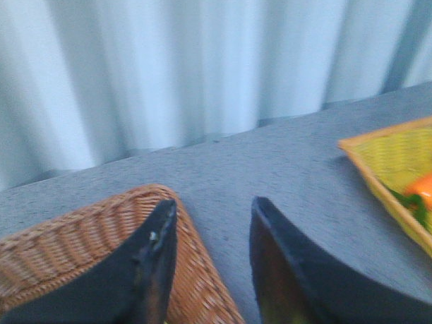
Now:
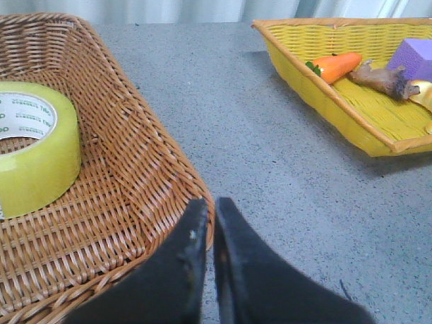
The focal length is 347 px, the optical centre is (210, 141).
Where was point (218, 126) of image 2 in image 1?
hidden
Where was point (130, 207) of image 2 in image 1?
out of view
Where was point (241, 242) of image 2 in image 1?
on the gripper
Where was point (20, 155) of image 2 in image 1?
out of view
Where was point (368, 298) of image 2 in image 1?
out of view
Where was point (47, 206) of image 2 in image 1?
out of view
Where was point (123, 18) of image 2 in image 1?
[202, 131]
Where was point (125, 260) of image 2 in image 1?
out of view
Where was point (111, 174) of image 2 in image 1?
out of view
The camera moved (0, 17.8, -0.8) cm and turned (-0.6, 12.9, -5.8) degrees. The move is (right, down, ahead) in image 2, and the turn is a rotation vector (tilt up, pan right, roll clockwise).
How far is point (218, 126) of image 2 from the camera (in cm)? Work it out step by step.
Same point in image 1: hidden, so can't triangulate
Depth by eye ≈ 40.5 cm
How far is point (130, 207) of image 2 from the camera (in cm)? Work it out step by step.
Same point in image 1: out of view, so can't triangulate
Depth by eye ≈ 27.8 cm
